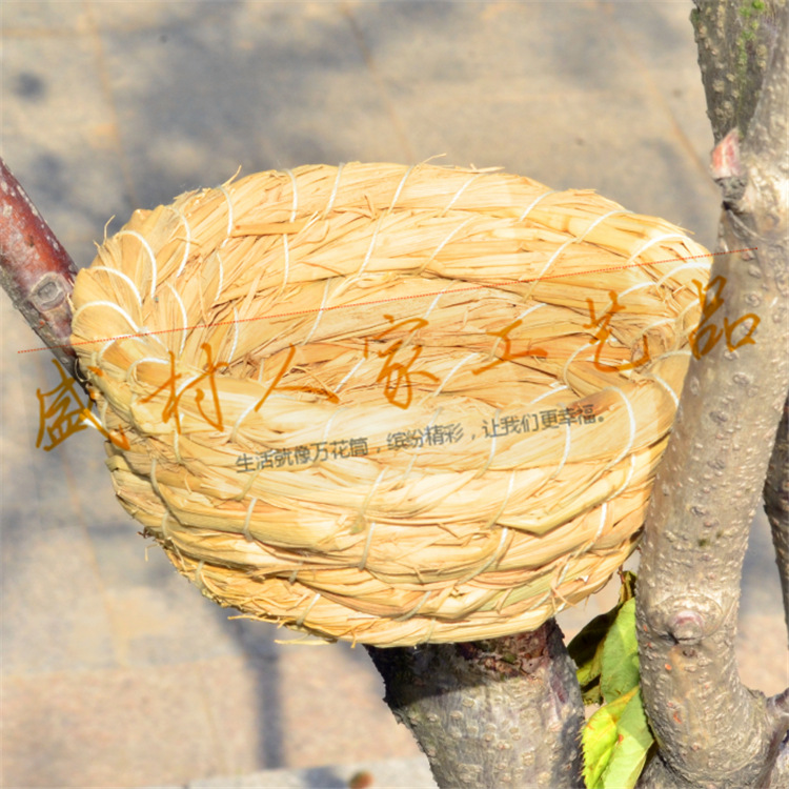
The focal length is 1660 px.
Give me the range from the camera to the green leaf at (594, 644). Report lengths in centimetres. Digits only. 31.6
